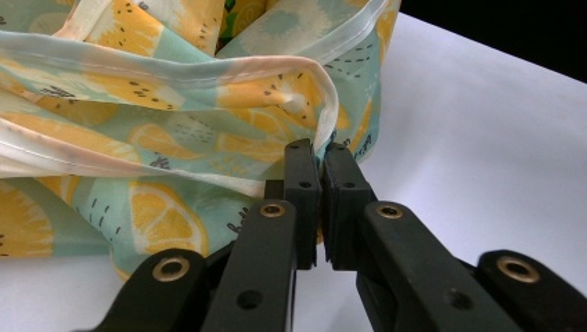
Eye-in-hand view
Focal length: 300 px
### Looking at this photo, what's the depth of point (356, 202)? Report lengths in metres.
Around 0.082m

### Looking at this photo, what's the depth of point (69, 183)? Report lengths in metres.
Around 0.105m

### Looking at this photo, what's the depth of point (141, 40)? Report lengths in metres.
Around 0.107m

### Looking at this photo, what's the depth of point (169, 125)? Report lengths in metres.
Around 0.123m

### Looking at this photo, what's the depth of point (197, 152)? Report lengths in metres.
Around 0.120m

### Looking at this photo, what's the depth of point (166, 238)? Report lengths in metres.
Around 0.102m

